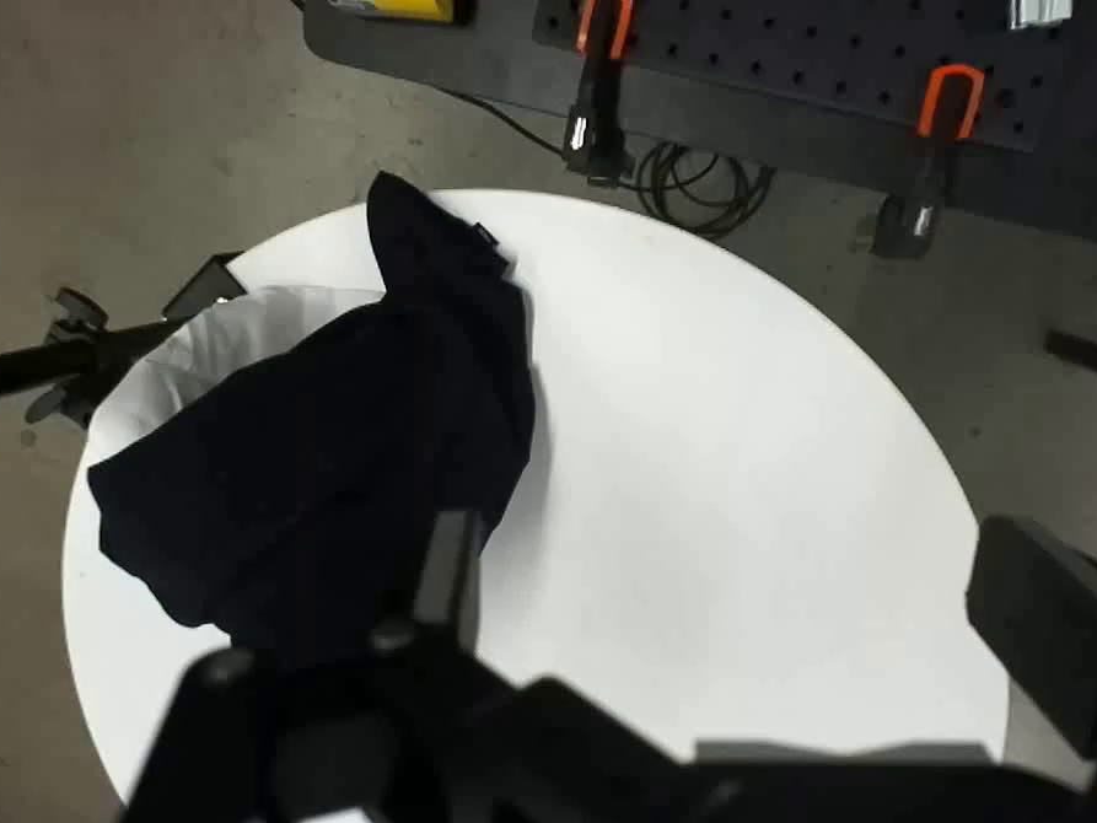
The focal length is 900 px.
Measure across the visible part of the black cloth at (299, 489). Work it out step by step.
True span ≈ 34.0 cm
Endpoints: (173, 619), (505, 280)
Span in the image = √((505 - 173)² + (619 - 280)²) = 474 px
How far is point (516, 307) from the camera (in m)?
0.71
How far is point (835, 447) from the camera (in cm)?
69.9
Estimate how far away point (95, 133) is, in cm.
163.6
